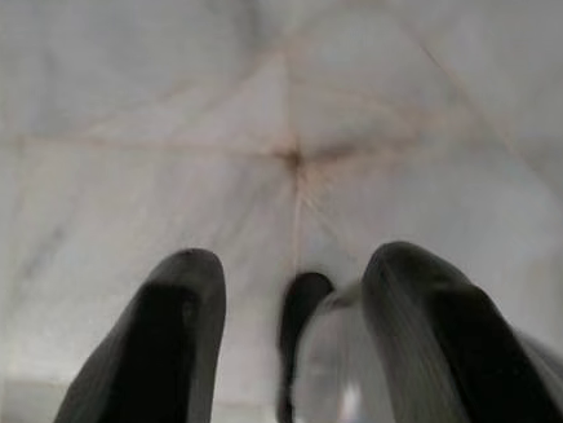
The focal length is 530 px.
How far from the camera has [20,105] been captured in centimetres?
70.1

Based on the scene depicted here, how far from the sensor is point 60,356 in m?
0.669

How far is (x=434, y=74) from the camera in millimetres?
702

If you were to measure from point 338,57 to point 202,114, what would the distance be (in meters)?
0.194

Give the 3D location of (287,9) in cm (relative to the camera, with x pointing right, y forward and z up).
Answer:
(0.7, 70.8, 26.7)

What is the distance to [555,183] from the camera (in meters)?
0.690

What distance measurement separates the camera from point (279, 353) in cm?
66.5

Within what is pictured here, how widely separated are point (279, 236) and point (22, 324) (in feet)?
1.178

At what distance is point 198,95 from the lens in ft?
2.286

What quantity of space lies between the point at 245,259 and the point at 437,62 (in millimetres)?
359

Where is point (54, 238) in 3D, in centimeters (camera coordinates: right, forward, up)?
(-30.0, 68.2, -3.6)

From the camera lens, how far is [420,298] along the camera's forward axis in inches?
3.04

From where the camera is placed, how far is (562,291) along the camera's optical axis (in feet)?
2.207

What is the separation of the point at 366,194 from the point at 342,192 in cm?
3.0

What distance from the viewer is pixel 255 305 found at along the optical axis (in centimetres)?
66.9

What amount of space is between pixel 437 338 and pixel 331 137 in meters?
0.633

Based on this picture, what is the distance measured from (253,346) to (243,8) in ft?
1.458

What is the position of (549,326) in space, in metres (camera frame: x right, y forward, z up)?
(0.337, 0.668, -0.145)
